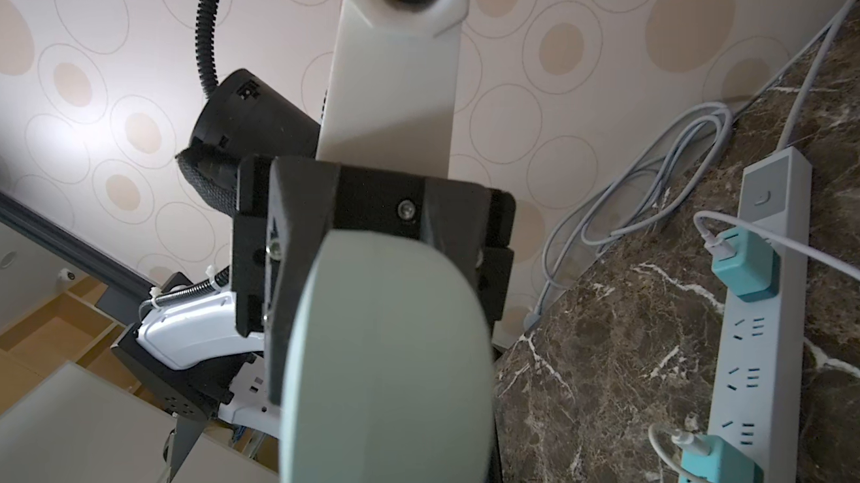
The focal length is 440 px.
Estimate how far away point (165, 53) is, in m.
0.628
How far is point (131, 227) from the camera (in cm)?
76.2
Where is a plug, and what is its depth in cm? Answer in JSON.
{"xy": [747, 272], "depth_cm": 33.6}
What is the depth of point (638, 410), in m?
0.438
